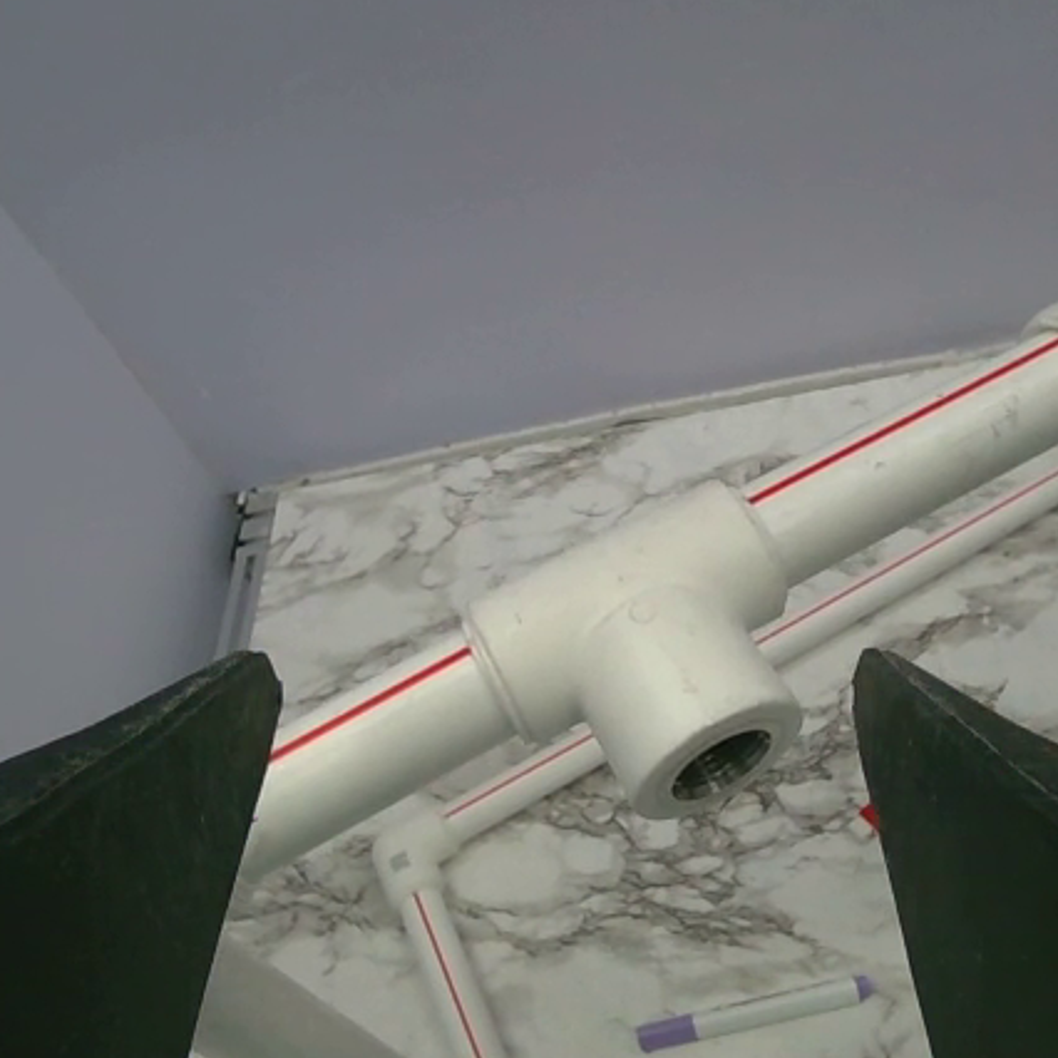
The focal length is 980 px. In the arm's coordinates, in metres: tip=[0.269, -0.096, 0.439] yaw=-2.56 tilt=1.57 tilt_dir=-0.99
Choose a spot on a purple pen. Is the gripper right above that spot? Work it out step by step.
Purple pen: pixel (751, 1014)
Spot straight below the gripper: (611, 787)
Gap right in the picture ~ 0.004 m
Gap up in the picture ~ 0.056 m (as if seen from straight overhead; perspective puts the point's pixel below the landing spot)
Picture right, in the arm's axes = (cos(yaw), sin(yaw)) = (cos(-2.56), sin(-2.56)) = (-0.836, -0.549)
Picture up, in the arm's axes = (-sin(yaw), cos(yaw)) = (0.549, -0.836)
Move = gap right * picture right + gap up * picture up = 0.004 * (-0.836, -0.549) + 0.056 * (0.549, -0.836) = (0.027, -0.049) m
New position = tip + move = (0.269, -0.096) + (0.027, -0.049) = (0.296, -0.145) m
Distance to move = sqrt(0.027**2 + (-0.049)**2) = 0.056 m
Lined up (within 0.02 m)? 0.056 >= 0.02, so no
